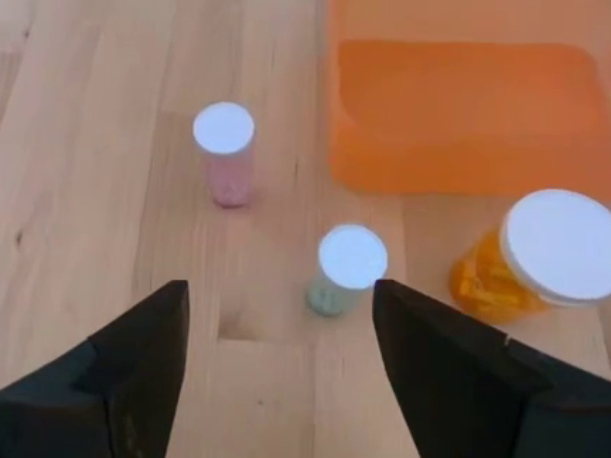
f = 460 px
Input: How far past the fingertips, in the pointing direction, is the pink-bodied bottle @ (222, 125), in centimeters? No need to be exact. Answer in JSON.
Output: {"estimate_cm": 10}
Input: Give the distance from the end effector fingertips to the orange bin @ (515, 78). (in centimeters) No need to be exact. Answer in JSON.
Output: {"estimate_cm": 26}
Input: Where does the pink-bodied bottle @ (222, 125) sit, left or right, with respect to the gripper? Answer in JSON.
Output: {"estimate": "left"}
